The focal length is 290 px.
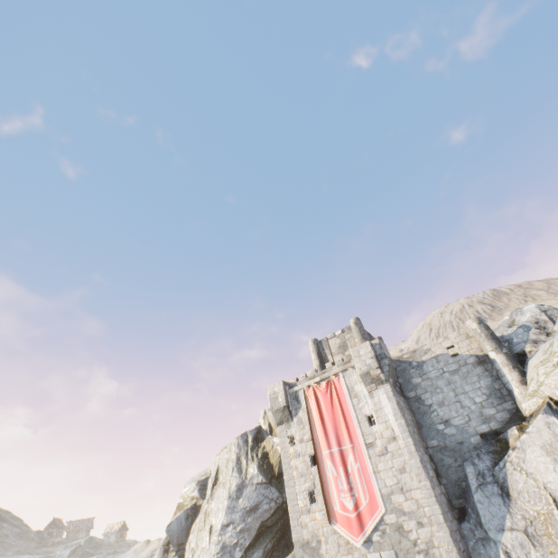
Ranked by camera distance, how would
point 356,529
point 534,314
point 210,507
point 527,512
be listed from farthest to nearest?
point 210,507 → point 534,314 → point 356,529 → point 527,512

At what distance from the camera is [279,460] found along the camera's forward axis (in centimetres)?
2221

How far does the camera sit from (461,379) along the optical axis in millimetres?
18331

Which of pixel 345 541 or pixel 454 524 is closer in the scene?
pixel 454 524

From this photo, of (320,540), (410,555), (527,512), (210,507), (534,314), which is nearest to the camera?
(527,512)

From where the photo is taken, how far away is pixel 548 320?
17372 mm

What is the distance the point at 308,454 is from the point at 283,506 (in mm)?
4625

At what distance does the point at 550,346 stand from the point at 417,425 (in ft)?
28.6

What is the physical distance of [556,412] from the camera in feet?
44.5

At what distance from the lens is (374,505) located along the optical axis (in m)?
15.5

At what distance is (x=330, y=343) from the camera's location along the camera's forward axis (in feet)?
91.9

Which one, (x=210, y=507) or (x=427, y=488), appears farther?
(x=210, y=507)

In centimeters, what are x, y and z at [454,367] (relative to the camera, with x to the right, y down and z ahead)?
(1158, 589, 1889)

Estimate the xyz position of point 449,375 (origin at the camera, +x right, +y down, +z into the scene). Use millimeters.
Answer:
(11209, 6419, 18852)

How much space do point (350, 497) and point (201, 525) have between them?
14217 millimetres

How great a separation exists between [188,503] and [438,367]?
25.8 metres

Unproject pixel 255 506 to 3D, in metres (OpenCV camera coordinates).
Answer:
(-1.63, 16.31, 20.33)

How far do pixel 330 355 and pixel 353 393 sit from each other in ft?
27.1

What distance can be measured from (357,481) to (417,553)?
3.87 metres

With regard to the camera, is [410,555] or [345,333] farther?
[345,333]

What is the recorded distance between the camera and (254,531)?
19.5 metres

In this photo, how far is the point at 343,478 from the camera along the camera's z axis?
55.4ft

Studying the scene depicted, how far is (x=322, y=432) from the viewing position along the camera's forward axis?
61.7 ft
